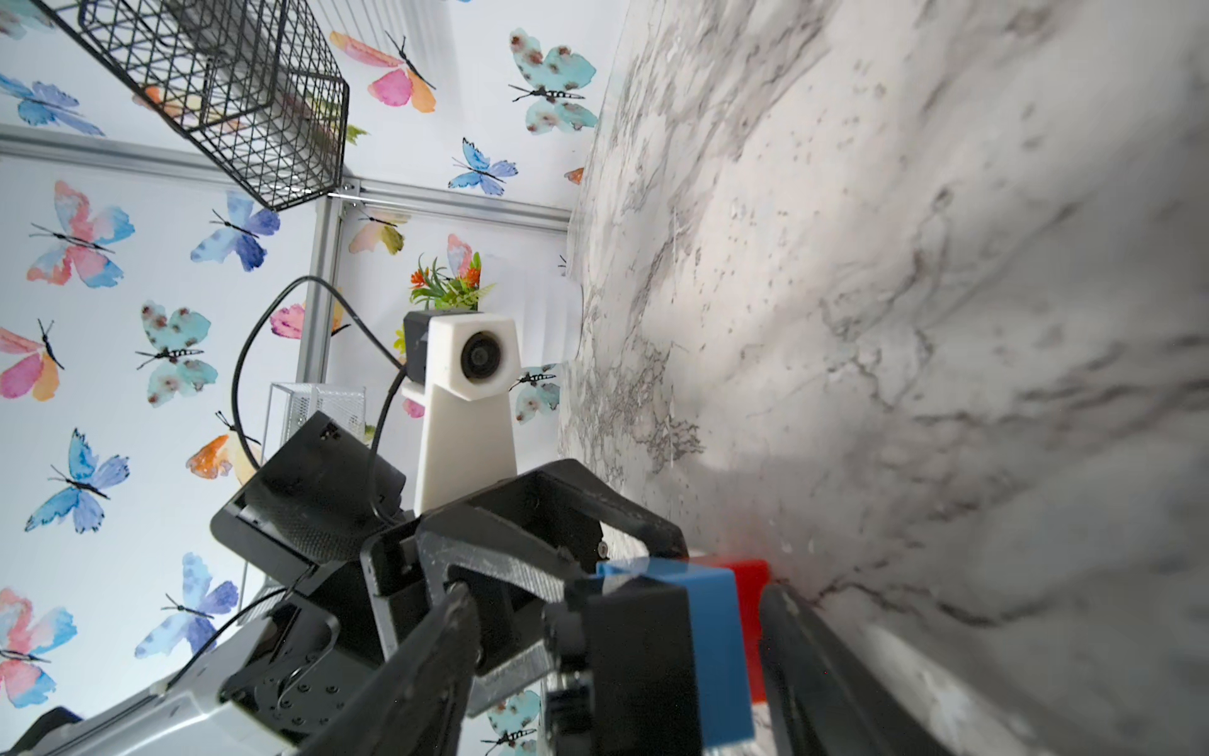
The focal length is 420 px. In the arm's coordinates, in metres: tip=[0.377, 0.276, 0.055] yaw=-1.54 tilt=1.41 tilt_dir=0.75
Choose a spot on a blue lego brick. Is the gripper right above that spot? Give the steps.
Blue lego brick: pixel (724, 694)
Going straight down, the gripper lands at: (801, 613)
Gap right in the picture ≈ 0.009 m (measured parallel to the ground, though from here the point appears left of the landing spot)
Gap up in the picture ≈ -0.012 m
Picture right, in the arm's axes = (cos(yaw), sin(yaw)) = (cos(-1.54), sin(-1.54)) = (0.031, -1.000)
Picture up, in the arm's axes = (-sin(yaw), cos(yaw)) = (1.000, 0.031)
Move = gap right × picture right + gap up × picture up = 0.009 × (0.031, -1.000) + (-0.012) × (1.000, 0.031) = (-0.012, -0.009) m
Goal = tip + move = (0.377, 0.276) + (-0.012, -0.009) = (0.365, 0.267) m
Distance to move = √((-0.012)² + (-0.009)²) = 0.015 m
Lined up (within 0.02 m)? 0.015 < 0.02, so yes
